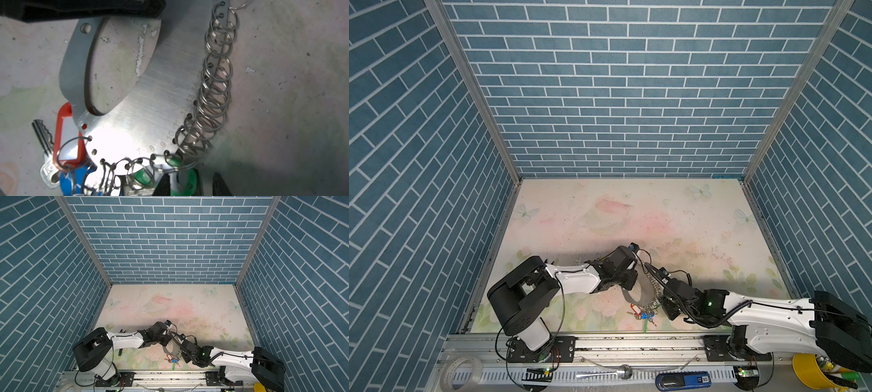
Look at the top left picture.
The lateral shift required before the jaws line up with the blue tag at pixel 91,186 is 69 mm to the left.
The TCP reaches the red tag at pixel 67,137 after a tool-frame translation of 91 mm to the left, 8 mm up and 28 mm forward.
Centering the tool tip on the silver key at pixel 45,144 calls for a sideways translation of 112 mm to the left.
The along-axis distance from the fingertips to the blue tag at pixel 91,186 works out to 9 mm.
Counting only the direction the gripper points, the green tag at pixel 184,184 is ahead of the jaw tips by 7 mm.
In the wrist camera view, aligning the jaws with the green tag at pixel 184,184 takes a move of 2 mm to the left and 13 mm down.
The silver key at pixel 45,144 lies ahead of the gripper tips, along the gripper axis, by 30 mm.
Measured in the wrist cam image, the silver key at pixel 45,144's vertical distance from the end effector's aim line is 1 mm up.
